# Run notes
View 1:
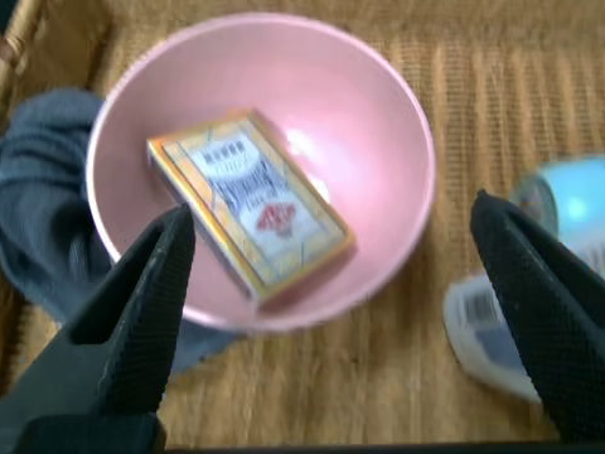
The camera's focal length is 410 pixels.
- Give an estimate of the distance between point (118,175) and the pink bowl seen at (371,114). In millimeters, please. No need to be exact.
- 131 mm
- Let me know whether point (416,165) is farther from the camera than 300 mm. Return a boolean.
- false
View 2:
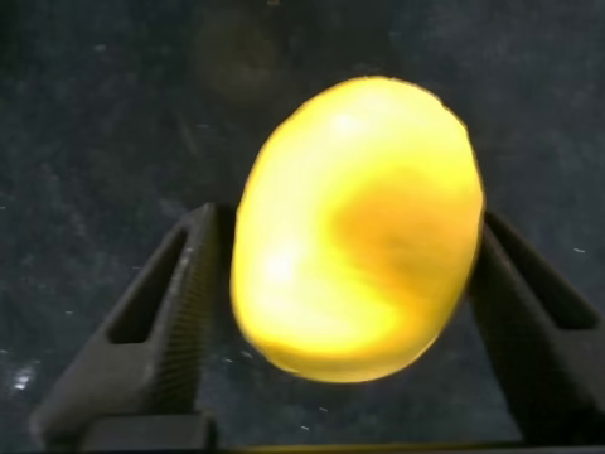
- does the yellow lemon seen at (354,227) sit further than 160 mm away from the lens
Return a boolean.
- false
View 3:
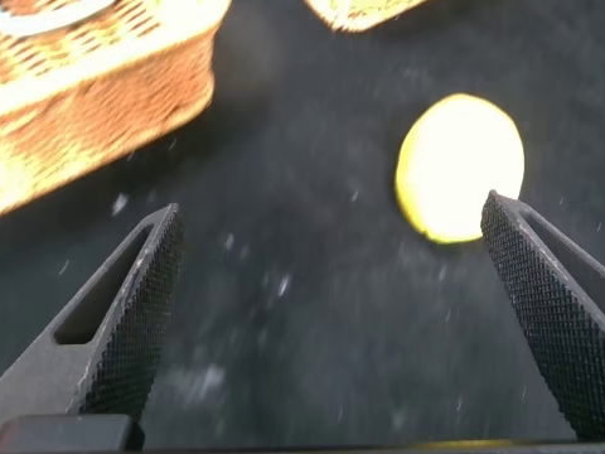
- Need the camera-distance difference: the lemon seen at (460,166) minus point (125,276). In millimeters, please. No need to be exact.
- 109 mm
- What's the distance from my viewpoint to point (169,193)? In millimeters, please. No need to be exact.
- 206 mm
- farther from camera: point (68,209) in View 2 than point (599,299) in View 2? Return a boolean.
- false
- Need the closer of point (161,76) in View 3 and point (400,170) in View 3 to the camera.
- point (161,76) in View 3
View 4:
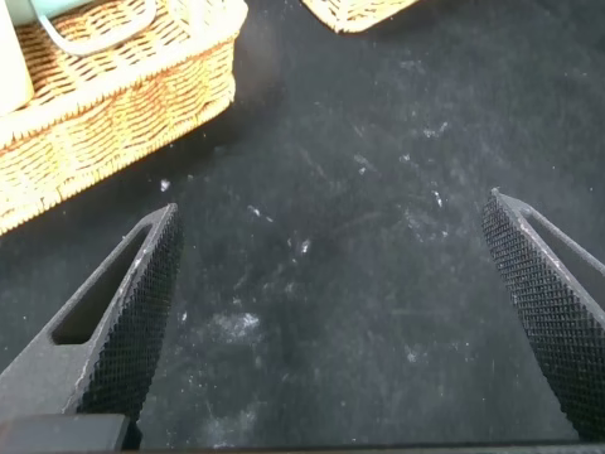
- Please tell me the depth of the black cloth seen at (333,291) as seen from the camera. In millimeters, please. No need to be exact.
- 233 mm
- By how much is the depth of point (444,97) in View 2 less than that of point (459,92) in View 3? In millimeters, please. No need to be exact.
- 146 mm
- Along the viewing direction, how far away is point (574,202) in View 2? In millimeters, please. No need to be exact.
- 162 mm
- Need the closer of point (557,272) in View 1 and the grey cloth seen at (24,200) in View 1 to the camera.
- point (557,272) in View 1
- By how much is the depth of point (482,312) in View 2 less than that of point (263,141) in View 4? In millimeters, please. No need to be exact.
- 164 mm
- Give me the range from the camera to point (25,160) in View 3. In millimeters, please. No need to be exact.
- 166 mm
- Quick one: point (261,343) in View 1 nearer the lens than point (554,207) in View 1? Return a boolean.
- false
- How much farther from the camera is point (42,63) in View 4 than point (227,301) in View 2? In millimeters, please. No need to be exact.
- 108 mm
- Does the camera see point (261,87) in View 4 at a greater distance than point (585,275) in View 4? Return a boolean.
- true
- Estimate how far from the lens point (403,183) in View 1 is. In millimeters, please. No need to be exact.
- 201 mm
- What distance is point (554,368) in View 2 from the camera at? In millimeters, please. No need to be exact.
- 69 mm
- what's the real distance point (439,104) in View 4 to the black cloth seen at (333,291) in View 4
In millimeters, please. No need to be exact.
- 174 mm
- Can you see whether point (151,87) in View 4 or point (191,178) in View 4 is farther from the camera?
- point (191,178) in View 4
